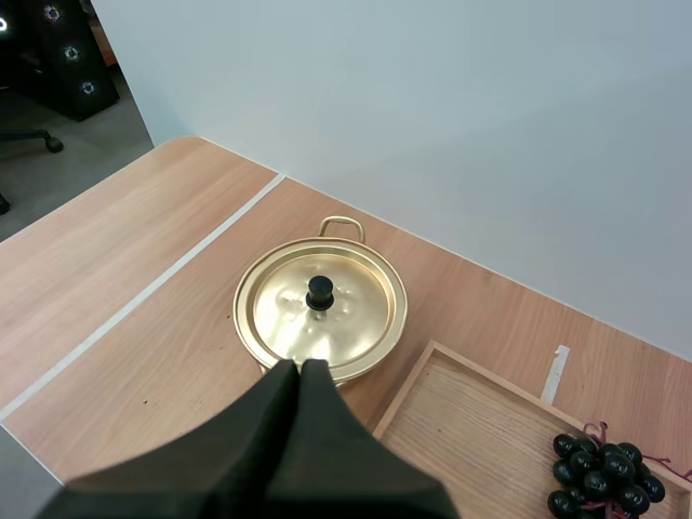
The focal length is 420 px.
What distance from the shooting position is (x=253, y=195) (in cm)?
62.5

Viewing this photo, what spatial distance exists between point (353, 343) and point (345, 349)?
0.010m

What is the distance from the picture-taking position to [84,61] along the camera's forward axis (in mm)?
1874

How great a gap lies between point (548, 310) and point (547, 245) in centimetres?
8.7

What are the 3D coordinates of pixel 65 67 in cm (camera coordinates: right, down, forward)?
(-125.3, -86.1, 182.0)

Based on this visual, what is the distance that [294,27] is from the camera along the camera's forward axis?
45.8cm

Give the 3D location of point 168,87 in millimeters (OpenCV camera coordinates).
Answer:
(-293, -283, 665)

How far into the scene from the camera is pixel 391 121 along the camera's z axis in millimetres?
473

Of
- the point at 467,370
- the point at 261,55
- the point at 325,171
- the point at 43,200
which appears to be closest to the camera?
the point at 467,370

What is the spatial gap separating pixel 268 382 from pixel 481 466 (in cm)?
35.3

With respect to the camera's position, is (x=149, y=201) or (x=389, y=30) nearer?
(x=389, y=30)

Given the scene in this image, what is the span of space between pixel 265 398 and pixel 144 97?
0.788 metres

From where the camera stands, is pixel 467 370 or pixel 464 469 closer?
pixel 464 469

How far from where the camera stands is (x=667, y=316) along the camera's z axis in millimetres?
443

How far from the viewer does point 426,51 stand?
1.296 feet

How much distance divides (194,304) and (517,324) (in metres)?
0.382

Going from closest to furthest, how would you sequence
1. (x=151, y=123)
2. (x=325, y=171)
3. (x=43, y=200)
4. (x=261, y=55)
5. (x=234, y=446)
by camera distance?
(x=234, y=446) < (x=261, y=55) < (x=325, y=171) < (x=151, y=123) < (x=43, y=200)

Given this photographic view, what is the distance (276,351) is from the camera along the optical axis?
382 mm

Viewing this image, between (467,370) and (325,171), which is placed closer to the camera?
(467,370)

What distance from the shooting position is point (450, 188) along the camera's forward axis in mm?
491

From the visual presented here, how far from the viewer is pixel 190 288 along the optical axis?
512 millimetres

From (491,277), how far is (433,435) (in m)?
0.225

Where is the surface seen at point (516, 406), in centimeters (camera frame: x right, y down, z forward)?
(16.6, 14.3, 41.8)
